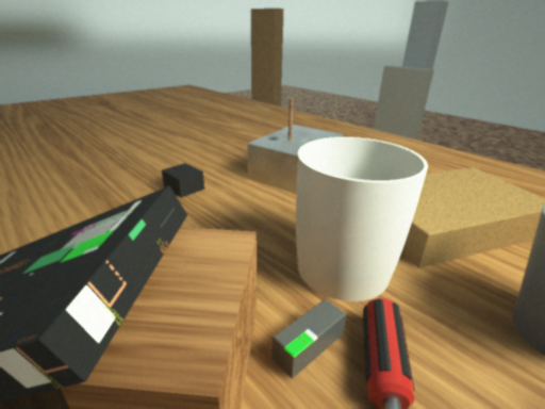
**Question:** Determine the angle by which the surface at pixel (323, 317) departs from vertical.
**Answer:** About 90 deg.

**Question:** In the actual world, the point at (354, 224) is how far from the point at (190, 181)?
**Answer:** About 0.256 metres.

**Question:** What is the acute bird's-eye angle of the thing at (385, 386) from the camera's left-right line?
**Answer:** About 78 deg.

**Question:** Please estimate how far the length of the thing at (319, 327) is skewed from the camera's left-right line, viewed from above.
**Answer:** About 41 deg.

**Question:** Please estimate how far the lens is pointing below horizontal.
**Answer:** About 29 deg.

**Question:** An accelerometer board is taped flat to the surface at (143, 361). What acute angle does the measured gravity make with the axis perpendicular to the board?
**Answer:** About 0 deg.

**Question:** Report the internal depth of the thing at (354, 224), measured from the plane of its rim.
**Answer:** About 0.106 metres.

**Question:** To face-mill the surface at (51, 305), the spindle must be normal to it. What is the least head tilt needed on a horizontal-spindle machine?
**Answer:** About 65 deg.

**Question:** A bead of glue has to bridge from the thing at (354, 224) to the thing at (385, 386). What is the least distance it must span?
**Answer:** About 0.016 metres.

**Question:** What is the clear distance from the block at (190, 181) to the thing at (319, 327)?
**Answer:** About 0.248 metres.

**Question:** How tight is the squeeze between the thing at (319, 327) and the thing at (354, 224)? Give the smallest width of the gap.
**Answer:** About 0.022 metres.

